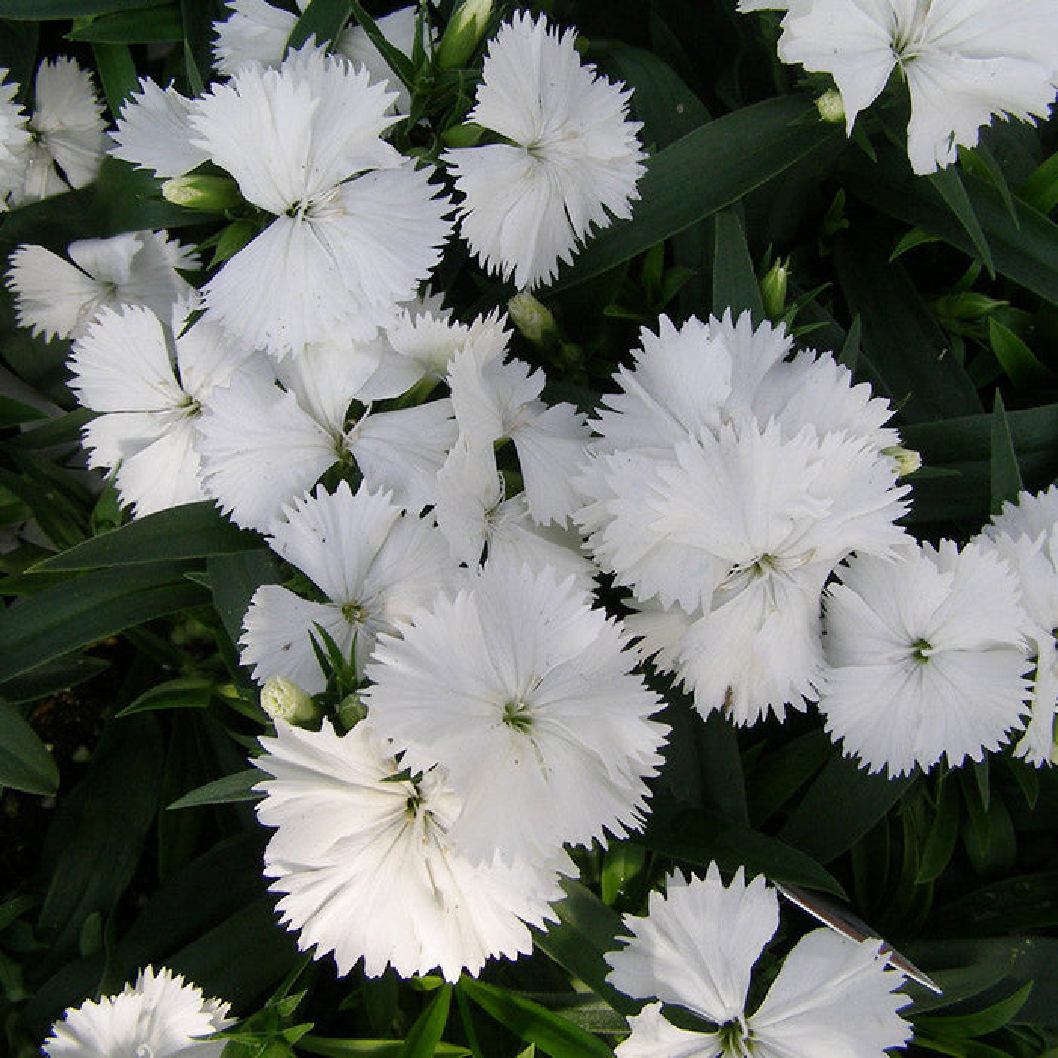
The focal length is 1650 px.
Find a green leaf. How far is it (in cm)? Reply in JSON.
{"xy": [706, 179], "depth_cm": 22.9}
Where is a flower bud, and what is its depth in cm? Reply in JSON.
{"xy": [203, 192], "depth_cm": 21.1}
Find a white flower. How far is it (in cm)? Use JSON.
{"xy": [386, 862], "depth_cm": 19.8}
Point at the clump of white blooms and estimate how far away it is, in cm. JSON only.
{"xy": [738, 504], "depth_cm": 19.6}
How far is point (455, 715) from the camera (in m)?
0.189
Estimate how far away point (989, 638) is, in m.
0.204
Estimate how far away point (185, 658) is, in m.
0.262
